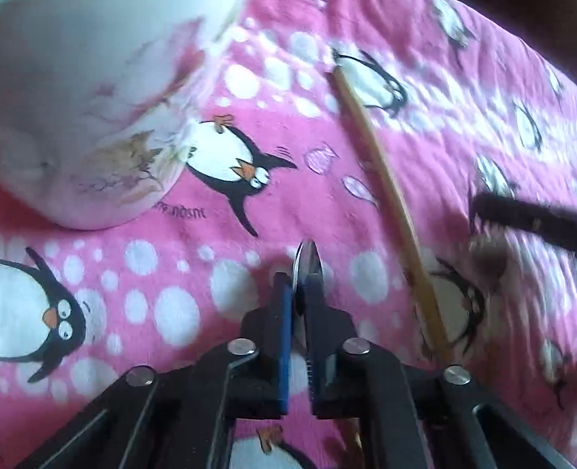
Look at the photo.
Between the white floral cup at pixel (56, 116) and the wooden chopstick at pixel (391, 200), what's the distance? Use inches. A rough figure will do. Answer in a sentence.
The vector from the white floral cup at pixel (56, 116) to the wooden chopstick at pixel (391, 200) has a length of 6 in.
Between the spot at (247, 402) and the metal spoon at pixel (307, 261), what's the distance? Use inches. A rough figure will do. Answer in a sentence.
The vector from the spot at (247, 402) to the metal spoon at pixel (307, 261) has a length of 3 in.
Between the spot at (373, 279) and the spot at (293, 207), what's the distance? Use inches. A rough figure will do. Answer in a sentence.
The vector from the spot at (373, 279) to the spot at (293, 207) has a length of 2 in.
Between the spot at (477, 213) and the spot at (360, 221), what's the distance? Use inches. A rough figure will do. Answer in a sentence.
The vector from the spot at (477, 213) to the spot at (360, 221) has a length of 3 in.
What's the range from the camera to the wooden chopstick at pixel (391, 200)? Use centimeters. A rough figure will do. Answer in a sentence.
The wooden chopstick at pixel (391, 200) lies at roughly 16 cm from the camera.
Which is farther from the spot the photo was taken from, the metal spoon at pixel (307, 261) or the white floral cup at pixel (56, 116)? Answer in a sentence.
Of the metal spoon at pixel (307, 261) and the white floral cup at pixel (56, 116), the one sitting further away is the metal spoon.
